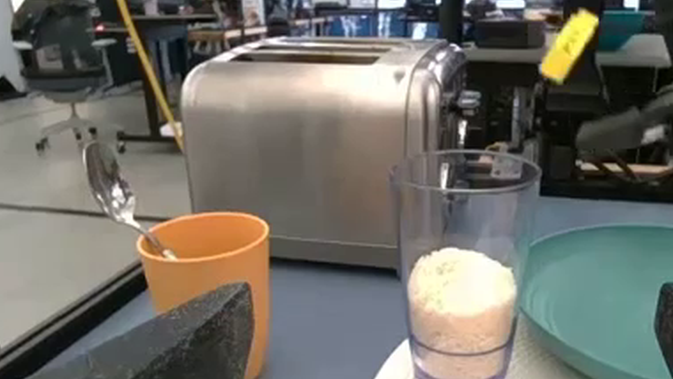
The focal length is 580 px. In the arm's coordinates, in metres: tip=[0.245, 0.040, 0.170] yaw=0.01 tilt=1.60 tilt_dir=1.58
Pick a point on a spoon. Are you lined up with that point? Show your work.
Spoon: pixel (114, 197)
Going straight down, the gripper lands: below the picture
Error right in the picture ~ -0.190 m
Error up in the picture ~ 0.240 m
Picture right, in the arm's axes = (cos(yaw), sin(yaw)) = (cos(0.01), sin(0.01)) = (1.000, 0.010)
Picture up, in the arm's axes = (-sin(yaw), cos(yaw)) = (-0.010, 1.000)
Move = error right * picture right + error up * picture up = -0.190 * (1.000, 0.010) + 0.240 * (-0.010, 1.000) = (-0.192, 0.238) m
Target = tip + move = (0.245, 0.040) + (-0.192, 0.238) = (0.053, 0.278) m
Length of the move = sqrt((-0.192)**2 + 0.238**2) = 0.306 m
Lined up (within 0.02 m)? 0.306 >= 0.02, so no
